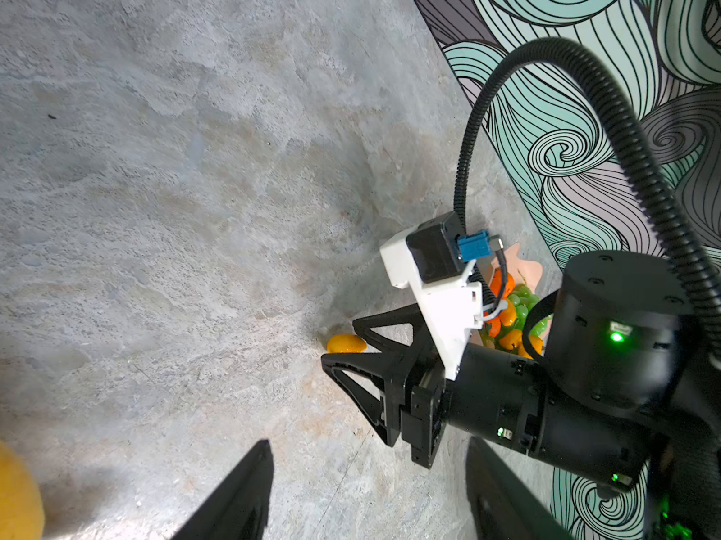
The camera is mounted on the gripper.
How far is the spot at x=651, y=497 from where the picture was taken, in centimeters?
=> 14.5 cm
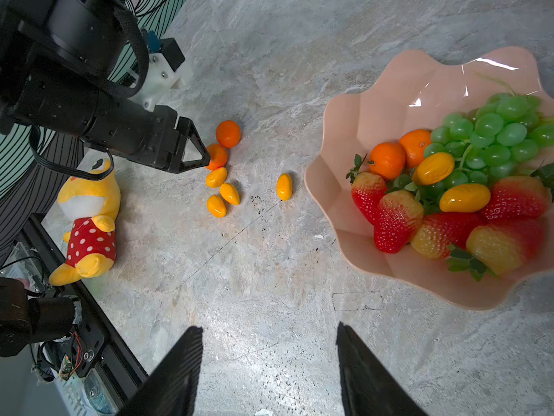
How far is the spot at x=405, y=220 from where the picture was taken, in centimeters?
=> 22.6 cm
